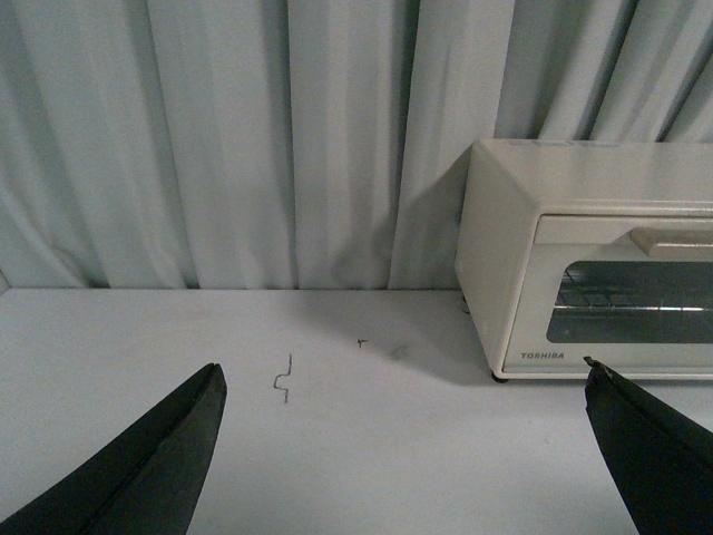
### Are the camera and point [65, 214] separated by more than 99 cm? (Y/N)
N

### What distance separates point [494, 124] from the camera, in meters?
approx. 0.472 m

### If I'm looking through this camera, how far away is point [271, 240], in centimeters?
approx. 54.2 cm

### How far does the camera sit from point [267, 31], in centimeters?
approx. 41.5 cm

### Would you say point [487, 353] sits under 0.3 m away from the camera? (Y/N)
N

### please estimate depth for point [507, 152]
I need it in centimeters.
approx. 44.3 cm

